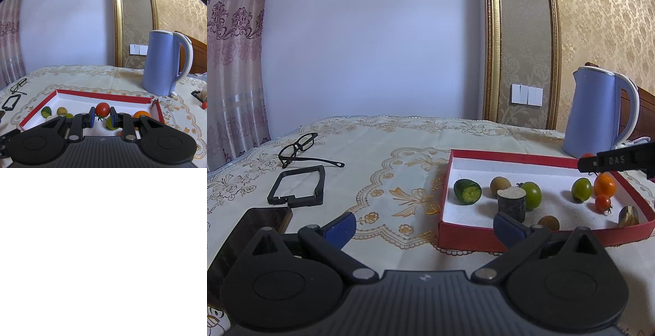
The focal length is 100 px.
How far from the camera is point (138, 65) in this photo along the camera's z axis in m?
0.836

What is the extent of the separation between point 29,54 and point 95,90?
1156 mm

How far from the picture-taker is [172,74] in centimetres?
26.6

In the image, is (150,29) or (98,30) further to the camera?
(98,30)

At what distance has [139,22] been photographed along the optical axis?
661 millimetres

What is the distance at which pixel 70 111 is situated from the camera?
255 millimetres

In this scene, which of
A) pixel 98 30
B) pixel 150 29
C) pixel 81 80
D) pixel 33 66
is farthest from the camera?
pixel 33 66

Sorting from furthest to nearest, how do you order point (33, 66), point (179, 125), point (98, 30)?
point (33, 66) → point (98, 30) → point (179, 125)

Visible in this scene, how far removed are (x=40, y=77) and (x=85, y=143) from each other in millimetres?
617

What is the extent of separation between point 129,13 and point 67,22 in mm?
597

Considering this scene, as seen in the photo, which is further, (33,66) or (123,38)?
(33,66)

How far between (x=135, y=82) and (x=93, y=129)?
291 mm

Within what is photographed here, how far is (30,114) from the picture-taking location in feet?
0.652

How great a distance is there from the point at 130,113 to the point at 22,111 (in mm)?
351

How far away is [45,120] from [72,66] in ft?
1.678

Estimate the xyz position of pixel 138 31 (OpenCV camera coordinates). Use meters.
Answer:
(0.309, -0.471, 0.700)

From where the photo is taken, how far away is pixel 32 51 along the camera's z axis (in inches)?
35.90

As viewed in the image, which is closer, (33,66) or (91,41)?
(91,41)

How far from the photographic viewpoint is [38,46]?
2.906 feet

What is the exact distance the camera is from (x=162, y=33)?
0.233 meters

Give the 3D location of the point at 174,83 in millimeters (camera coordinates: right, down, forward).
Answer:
(252, -8, 273)

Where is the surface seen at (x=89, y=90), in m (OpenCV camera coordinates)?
(-0.049, 0.016, 0.359)

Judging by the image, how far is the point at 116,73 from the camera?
0.503m
